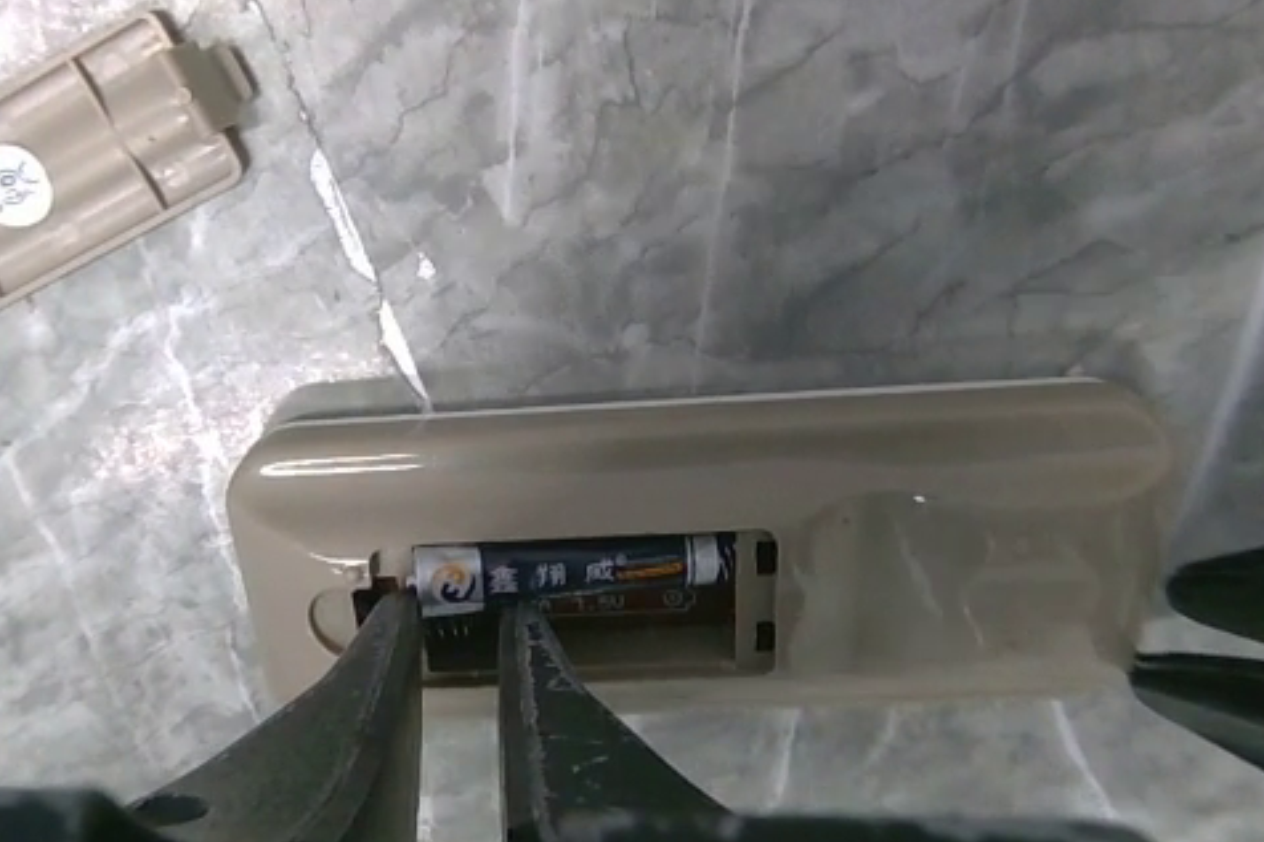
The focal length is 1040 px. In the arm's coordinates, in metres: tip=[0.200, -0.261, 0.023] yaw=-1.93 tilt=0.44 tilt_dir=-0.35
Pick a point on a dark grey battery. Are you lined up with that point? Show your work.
Dark grey battery: at (460, 580)
Going straight down, the gripper lands at: (473, 618)
Error right in the picture ≈ -0.002 m
Error up in the picture ≈ 0.007 m
Picture right, in the arm's axes = (cos(yaw), sin(yaw)) = (cos(-1.93), sin(-1.93)) = (-0.352, -0.936)
Picture up, in the arm's axes = (-sin(yaw), cos(yaw)) = (0.936, -0.352)
Move = error right × picture right + error up × picture up = -0.002 × (-0.352, -0.936) + 0.007 × (0.936, -0.352) = (0.007, -0.001) m
Goal = tip + move = (0.200, -0.261) + (0.007, -0.001) = (0.207, -0.262) m
Distance to move = √(0.007² + (-0.001)²) = 0.007 m
Lined up (within 0.02 m)? 0.007 < 0.02, so yes
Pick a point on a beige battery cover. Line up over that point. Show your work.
Beige battery cover: at (107, 142)
Going straight down, the gripper lands at: (473, 618)
Error right in the picture ≈ -0.050 m
Error up in the picture ≈ 0.064 m
Picture right, in the arm's axes = (cos(yaw), sin(yaw)) = (cos(-1.93), sin(-1.93)) = (-0.352, -0.936)
Picture up, in the arm's axes = (-sin(yaw), cos(yaw)) = (0.936, -0.352)
Move = error right × picture right + error up × picture up = -0.050 × (-0.352, -0.936) + 0.064 × (0.936, -0.352) = (0.078, 0.024) m
Goal = tip + move = (0.200, -0.261) + (0.078, 0.024) = (0.278, -0.237) m
Distance to move = √(0.078² + 0.024²) = 0.082 m
Lined up to begin with (within 0.02 m)? 0.082 ≥ 0.02, so no
